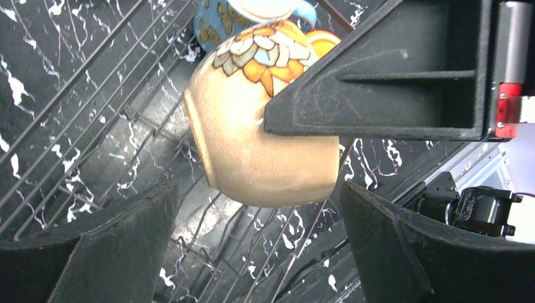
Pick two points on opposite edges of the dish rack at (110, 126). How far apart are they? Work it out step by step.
Actual size ~ 37.2 cm
Edge pixels: (58, 89), (286, 274)
Size in pixels = sqrt((286 - 58)**2 + (274 - 89)**2) = 294 px
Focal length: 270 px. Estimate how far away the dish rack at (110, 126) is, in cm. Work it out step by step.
Depth = focal length * actual size / size in pixels = 270 * 37.2 / 294 = 34.2 cm
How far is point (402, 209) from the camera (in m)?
0.102
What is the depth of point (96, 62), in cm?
31.5
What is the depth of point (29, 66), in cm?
29.0
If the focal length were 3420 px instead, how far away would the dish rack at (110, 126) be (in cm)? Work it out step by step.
Depth = focal length * actual size / size in pixels = 3420 * 37.2 / 294 = 432.7 cm
